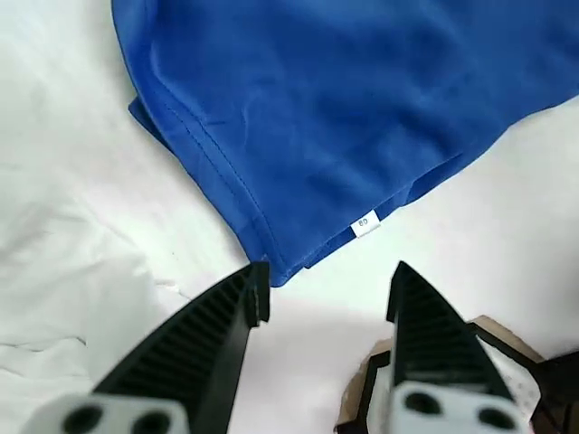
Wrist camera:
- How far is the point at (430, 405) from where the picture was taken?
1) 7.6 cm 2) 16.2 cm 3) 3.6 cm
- 1
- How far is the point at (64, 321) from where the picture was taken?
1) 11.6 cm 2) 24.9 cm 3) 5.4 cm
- 2
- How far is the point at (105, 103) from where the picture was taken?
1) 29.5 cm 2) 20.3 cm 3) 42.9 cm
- 2
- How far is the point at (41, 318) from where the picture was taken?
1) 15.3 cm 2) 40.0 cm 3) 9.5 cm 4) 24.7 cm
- 4
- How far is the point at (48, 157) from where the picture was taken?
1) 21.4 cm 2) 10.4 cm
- 1
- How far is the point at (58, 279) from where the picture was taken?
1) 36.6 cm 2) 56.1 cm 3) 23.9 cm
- 3
